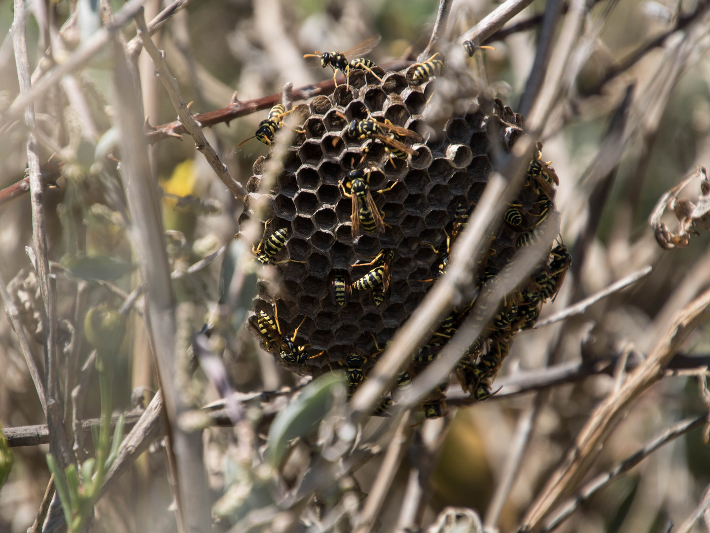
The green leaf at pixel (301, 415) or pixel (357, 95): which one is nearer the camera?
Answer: The green leaf at pixel (301, 415).
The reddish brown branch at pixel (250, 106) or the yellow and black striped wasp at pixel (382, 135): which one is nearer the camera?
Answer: The yellow and black striped wasp.
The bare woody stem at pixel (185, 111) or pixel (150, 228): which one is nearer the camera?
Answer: Pixel (150, 228).
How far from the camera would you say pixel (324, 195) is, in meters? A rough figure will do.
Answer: 0.17 meters.
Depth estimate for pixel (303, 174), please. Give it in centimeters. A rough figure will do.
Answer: 17 centimeters.
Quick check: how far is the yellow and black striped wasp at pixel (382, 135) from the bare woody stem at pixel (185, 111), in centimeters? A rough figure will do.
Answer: 4 centimeters.
